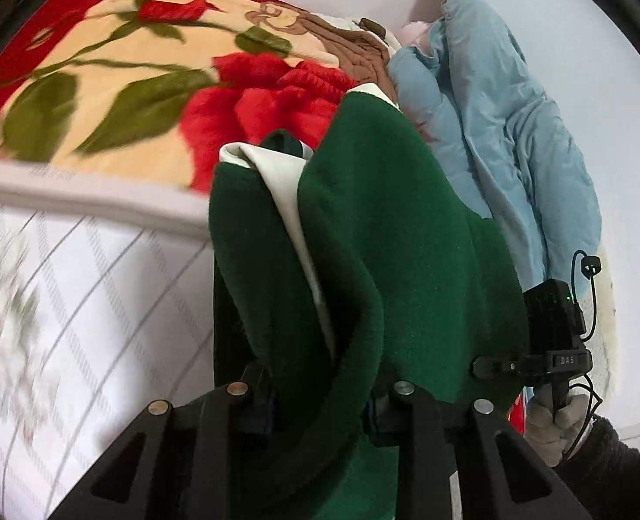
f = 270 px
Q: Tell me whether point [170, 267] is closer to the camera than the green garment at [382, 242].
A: no
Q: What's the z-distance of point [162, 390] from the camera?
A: approx. 157 mm
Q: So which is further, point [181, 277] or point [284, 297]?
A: point [181, 277]
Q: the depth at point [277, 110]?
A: approx. 301 mm
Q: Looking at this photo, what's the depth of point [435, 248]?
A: approx. 121 mm
